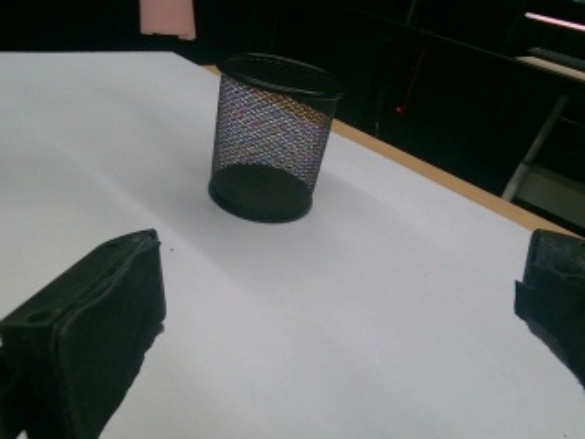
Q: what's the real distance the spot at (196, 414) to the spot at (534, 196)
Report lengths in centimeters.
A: Around 169.3 cm, point to point.
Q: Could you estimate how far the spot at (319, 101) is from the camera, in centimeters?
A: Estimated at 25.1 cm.
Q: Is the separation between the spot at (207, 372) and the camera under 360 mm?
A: yes
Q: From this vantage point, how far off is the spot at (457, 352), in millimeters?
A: 221 mm.
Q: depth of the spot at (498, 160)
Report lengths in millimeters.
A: Roughly 1572 mm.
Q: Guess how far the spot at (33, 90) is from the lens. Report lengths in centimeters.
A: It's 40.3 cm away.
